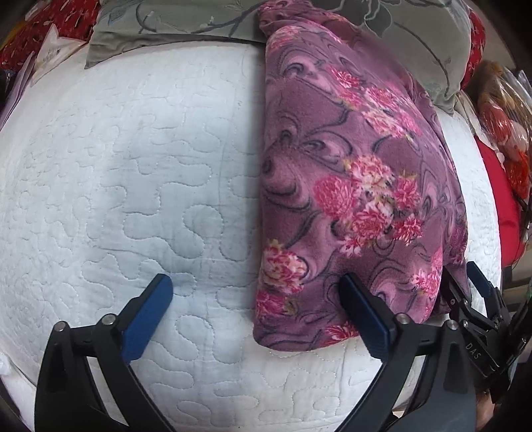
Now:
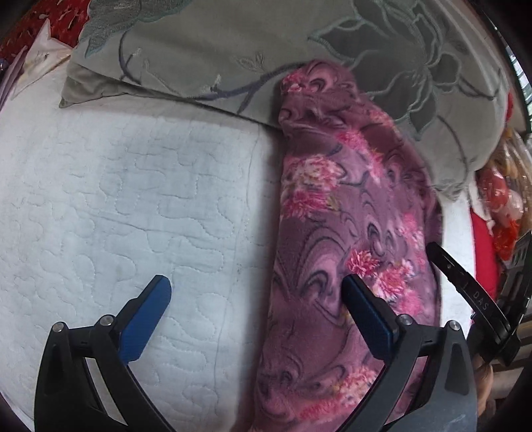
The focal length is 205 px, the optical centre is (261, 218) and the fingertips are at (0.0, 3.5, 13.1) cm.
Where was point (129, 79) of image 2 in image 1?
[146, 30]
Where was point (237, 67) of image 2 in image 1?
[225, 9]
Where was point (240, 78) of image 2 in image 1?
[228, 15]
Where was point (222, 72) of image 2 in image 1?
[215, 14]
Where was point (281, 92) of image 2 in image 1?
[258, 15]
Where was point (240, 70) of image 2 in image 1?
[227, 11]
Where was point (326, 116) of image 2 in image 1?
[291, 16]
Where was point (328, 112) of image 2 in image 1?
[292, 15]
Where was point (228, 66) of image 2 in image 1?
[218, 10]
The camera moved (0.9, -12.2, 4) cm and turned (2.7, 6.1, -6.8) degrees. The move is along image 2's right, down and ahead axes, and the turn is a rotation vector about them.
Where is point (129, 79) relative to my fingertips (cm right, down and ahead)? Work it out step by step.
Match in image 1: (146, 30)
Lens distortion: too large to triangulate
Depth by eye ≈ 13.2 cm
Right of the camera ≈ -12.8 cm
Down from the camera ≈ -13.4 cm
Offset = (right, down, depth) − fingertips = (-12.8, -13.4, 13.2) − (0.0, 3.5, 13.1) = (-12.8, -16.9, 0.1) cm
Would closing now pinch that exact spot? no
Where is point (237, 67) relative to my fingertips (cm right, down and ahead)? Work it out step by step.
Match in image 1: (225, 9)
Lens distortion: too large to triangulate
Depth by eye ≈ 15.7 cm
Right of the camera ≈ -2.3 cm
Down from the camera ≈ -14.5 cm
Offset = (right, down, depth) − fingertips = (-2.3, -14.5, 15.7) − (0.0, 3.5, 13.1) = (-2.3, -18.0, 2.6) cm
Would closing now pinch that exact spot? no
